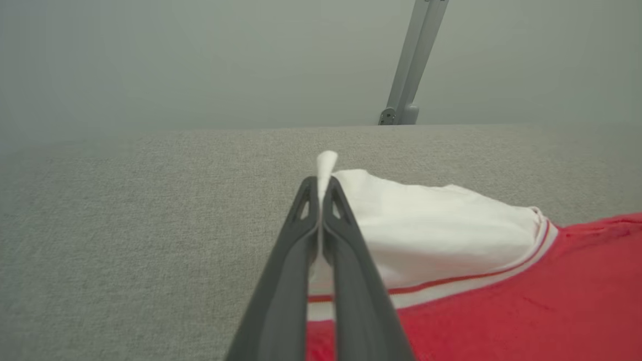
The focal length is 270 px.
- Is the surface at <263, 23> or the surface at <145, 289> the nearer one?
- The surface at <145, 289>, by the look of it.
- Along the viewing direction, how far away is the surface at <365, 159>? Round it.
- 10 in, roughly.
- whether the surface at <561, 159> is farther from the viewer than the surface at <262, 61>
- No
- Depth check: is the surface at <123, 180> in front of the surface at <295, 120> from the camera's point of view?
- Yes
